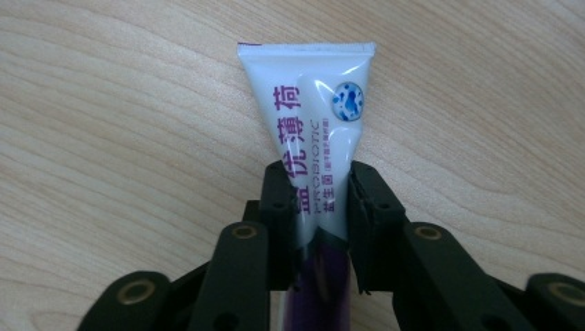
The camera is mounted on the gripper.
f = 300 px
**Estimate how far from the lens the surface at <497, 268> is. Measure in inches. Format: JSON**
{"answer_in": 4.7}

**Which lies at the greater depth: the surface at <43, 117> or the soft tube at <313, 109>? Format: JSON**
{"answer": "surface at <43, 117>"}

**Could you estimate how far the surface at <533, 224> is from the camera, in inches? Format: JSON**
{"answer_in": 4.7}

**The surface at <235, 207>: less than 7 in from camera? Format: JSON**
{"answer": true}

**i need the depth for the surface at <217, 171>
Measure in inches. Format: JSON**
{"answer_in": 4.7}

